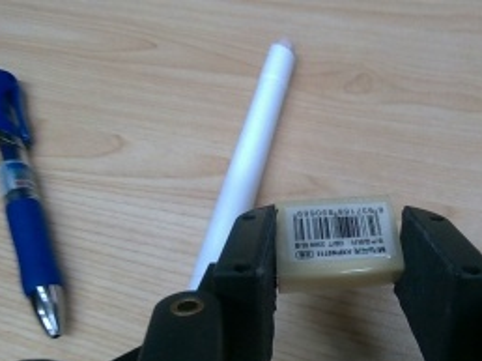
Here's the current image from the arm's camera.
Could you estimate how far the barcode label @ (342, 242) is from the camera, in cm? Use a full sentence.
From where the picture was taken, the barcode label @ (342, 242) is about 9 cm away.
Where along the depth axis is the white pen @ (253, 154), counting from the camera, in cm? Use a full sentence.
The white pen @ (253, 154) lies at roughly 15 cm from the camera.
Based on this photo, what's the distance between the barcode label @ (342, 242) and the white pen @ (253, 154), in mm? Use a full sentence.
The straight-line distance between the barcode label @ (342, 242) and the white pen @ (253, 154) is 74 mm.
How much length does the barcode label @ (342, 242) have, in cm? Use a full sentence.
Lengthwise, the barcode label @ (342, 242) comes in at around 2 cm.
